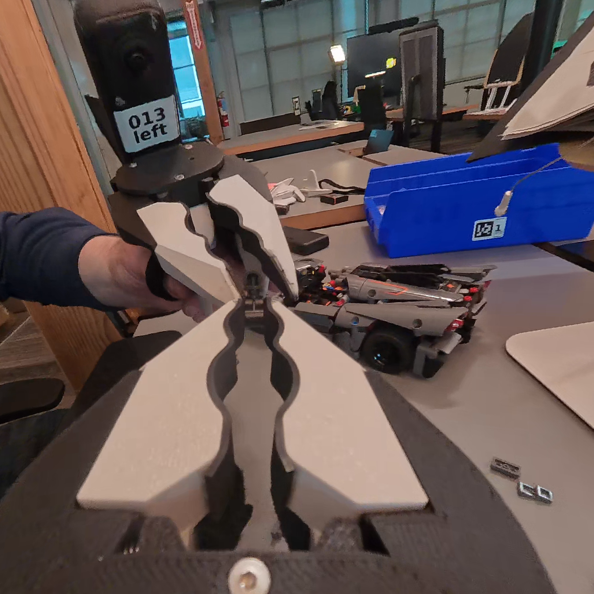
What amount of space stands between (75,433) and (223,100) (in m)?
5.834

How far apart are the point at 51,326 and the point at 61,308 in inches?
2.05

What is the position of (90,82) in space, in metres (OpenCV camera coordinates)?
(-2.422, -2.454, 4.131)

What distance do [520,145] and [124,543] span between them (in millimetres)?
446

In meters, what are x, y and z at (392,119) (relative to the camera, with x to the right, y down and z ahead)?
(0.979, -1.892, 4.306)

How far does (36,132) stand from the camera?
55.4cm

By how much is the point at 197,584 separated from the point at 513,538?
0.052 m

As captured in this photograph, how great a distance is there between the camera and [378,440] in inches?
2.97

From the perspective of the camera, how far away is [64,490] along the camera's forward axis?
56 millimetres

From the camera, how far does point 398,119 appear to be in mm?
4266

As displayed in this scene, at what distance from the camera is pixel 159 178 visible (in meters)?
0.220

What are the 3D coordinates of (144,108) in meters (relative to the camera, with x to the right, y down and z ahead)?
(-0.096, -0.114, 0.221)

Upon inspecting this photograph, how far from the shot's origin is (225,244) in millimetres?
231

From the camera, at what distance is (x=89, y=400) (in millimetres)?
315

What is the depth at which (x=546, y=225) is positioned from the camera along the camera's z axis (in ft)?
1.834

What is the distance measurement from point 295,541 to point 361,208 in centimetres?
67.0

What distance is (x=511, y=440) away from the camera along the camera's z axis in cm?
26.8
